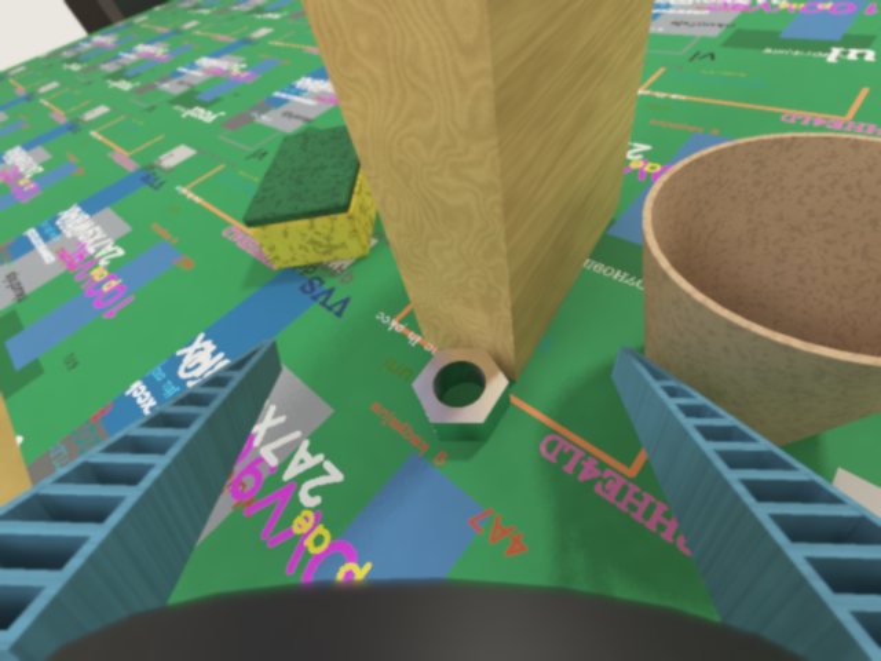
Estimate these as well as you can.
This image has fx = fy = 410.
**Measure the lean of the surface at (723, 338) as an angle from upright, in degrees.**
10

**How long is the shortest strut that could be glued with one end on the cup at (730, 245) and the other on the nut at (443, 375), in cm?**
4.8

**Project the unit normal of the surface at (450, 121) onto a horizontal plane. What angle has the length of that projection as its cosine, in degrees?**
0

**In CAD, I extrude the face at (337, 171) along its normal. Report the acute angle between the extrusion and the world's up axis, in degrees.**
0

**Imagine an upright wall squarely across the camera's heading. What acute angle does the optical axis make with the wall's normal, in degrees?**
50

